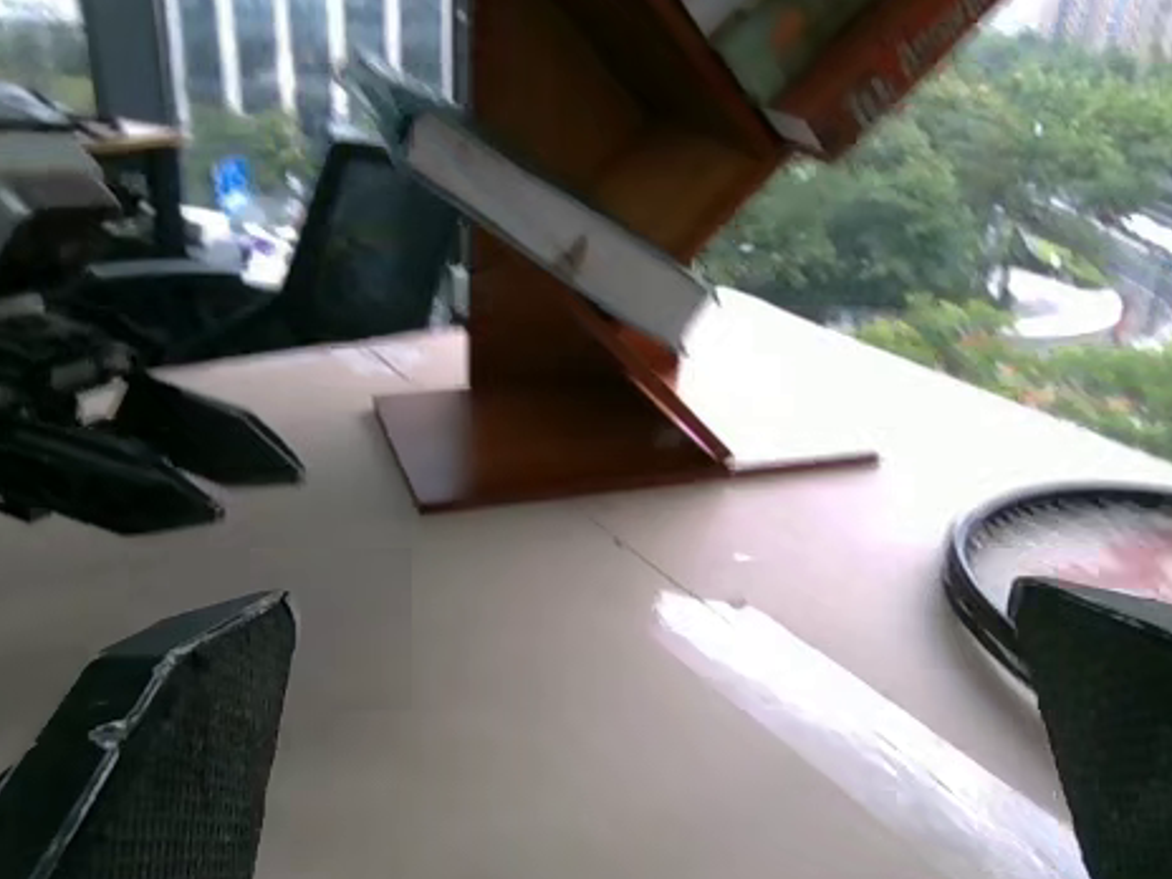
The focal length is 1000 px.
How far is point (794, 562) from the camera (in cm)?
50.0
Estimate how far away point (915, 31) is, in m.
0.428
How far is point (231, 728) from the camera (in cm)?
8.5
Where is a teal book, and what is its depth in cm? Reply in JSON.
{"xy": [526, 193], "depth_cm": 47.3}
